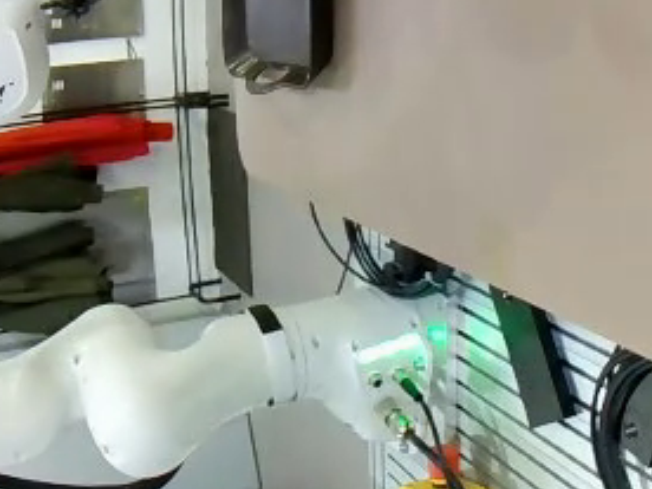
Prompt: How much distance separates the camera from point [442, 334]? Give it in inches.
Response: 37.0 inches.

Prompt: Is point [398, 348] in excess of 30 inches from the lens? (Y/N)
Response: Y.

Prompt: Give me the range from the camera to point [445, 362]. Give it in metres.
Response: 0.947 metres.

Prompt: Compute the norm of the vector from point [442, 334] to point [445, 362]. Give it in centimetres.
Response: 3.4 centimetres.

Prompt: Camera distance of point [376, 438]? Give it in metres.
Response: 1.001 metres.

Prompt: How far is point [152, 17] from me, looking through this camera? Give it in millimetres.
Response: 3843 millimetres.

